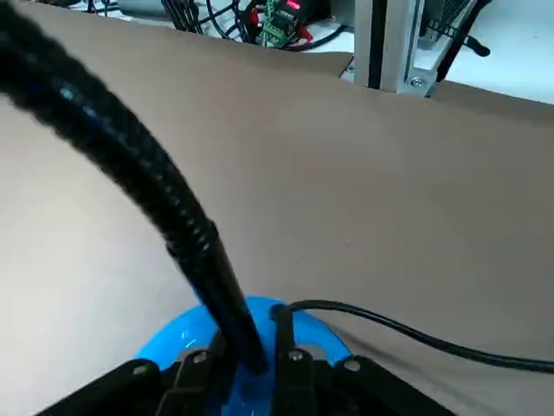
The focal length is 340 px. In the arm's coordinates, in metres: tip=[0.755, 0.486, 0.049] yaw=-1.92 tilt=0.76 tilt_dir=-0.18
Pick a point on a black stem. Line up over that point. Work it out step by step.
Black stem: pixel (156, 209)
Going straight down, the gripper lands at: (259, 327)
Error right in the picture ~ 0.004 m
Error up in the picture ~ -0.011 m, after correcting for the viewing angle (in raw pixels, the point is above the landing spot)
Picture right, in the arm's axes = (cos(yaw), sin(yaw)) = (cos(-1.92), sin(-1.92)) = (-0.342, -0.940)
Picture up, in the arm's axes = (-sin(yaw), cos(yaw)) = (0.940, -0.342)
Move = error right * picture right + error up * picture up = 0.004 * (-0.342, -0.940) + (-0.011) * (0.940, -0.342) = (-0.012, 0.000) m
Target = tip + move = (0.755, 0.486) + (-0.012, 0.000) = (0.743, 0.486) m
Distance to move = sqrt((-0.012)**2 + 0.000**2) = 0.012 m
Lined up before the move (within 0.02 m)? 0.012 < 0.02, so yes
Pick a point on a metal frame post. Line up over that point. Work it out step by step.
Metal frame post: pixel (390, 44)
Going straight down, the gripper lands at: (259, 327)
Error right in the picture ~ 0.098 m
Error up in the picture ~ 0.196 m
Picture right, in the arm's axes = (cos(yaw), sin(yaw)) = (cos(-1.92), sin(-1.92)) = (-0.342, -0.940)
Picture up, in the arm's axes = (-sin(yaw), cos(yaw)) = (0.940, -0.342)
Move = error right * picture right + error up * picture up = 0.098 * (-0.342, -0.940) + 0.196 * (0.940, -0.342) = (0.151, -0.159) m
Target = tip + move = (0.755, 0.486) + (0.151, -0.159) = (0.906, 0.327) m
Distance to move = sqrt(0.151**2 + (-0.159)**2) = 0.219 m
Lined up before the move (within 0.02 m)? 0.219 >= 0.02, so no
